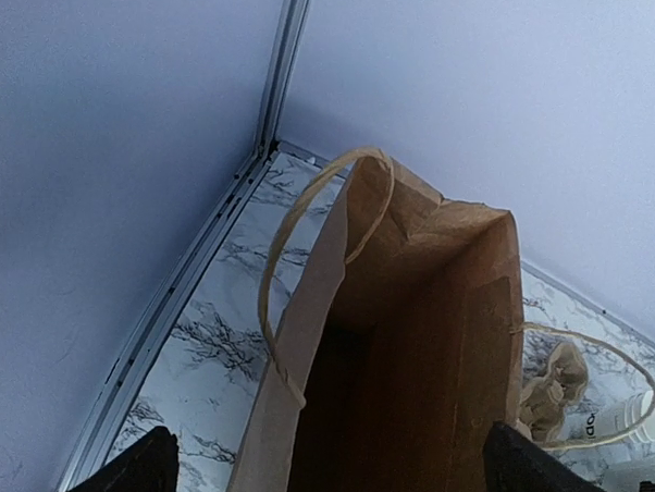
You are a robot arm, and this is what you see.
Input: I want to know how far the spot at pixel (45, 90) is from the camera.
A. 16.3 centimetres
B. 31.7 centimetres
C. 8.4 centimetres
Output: A. 16.3 centimetres
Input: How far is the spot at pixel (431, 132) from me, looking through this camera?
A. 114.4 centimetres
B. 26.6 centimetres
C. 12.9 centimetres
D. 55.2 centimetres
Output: D. 55.2 centimetres
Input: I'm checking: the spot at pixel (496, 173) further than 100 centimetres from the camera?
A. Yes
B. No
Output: B. No
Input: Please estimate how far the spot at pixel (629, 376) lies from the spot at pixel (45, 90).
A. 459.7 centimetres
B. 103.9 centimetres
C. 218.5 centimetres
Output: B. 103.9 centimetres
